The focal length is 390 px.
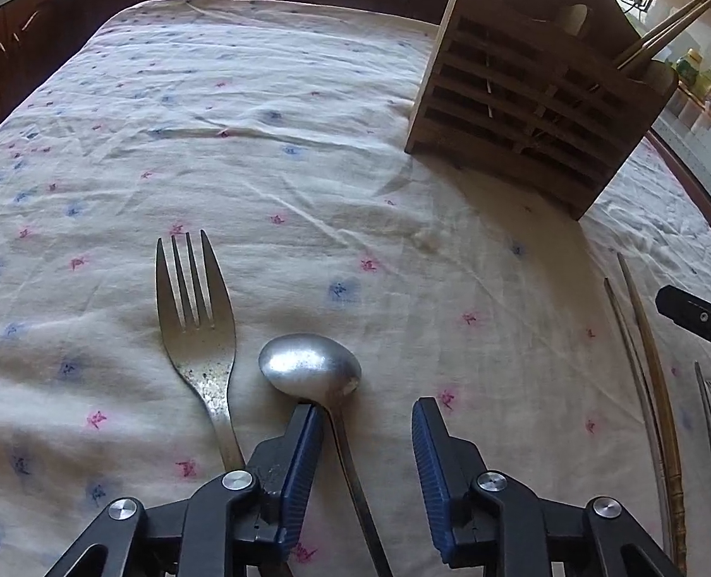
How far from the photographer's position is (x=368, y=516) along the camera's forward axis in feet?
0.35

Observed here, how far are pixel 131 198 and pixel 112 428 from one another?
10.9 centimetres

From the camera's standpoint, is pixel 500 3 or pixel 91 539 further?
pixel 500 3

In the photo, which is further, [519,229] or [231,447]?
[519,229]

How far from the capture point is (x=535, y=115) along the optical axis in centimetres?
20.1

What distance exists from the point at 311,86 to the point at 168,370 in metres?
0.23

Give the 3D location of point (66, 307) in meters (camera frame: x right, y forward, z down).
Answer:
(-0.113, 0.121, 0.005)

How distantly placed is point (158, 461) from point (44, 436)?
1.74 inches

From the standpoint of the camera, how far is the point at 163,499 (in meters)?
0.09

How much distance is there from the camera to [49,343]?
0.363 ft

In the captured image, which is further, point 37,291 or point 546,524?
point 37,291

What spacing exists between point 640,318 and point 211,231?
0.820 ft

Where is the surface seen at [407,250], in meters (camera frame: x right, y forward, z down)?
(0.024, 0.181, -0.018)

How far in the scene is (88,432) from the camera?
0.10 m

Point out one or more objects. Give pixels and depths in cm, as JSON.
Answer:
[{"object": "flowered tablecloth", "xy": [287, 105], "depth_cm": 23.9}, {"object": "wooden holder", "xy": [534, 105], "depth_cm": 19.7}]

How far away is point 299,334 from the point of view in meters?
0.14

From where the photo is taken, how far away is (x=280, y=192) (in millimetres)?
184

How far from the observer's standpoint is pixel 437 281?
0.17m
